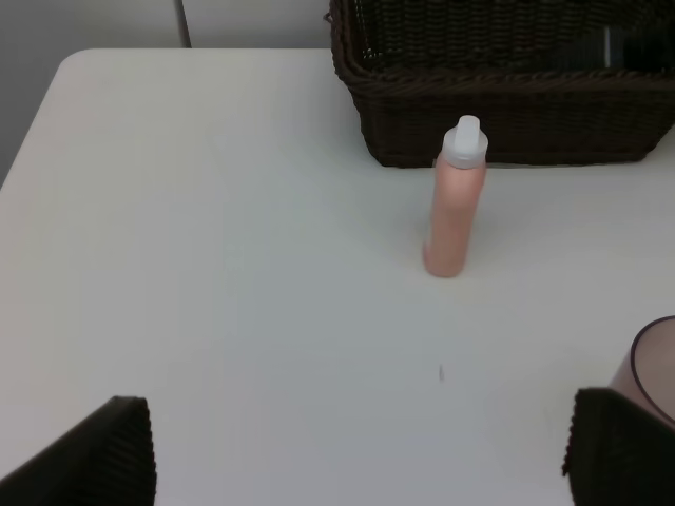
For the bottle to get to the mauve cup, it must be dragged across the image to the right.
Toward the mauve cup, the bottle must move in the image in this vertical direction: down.
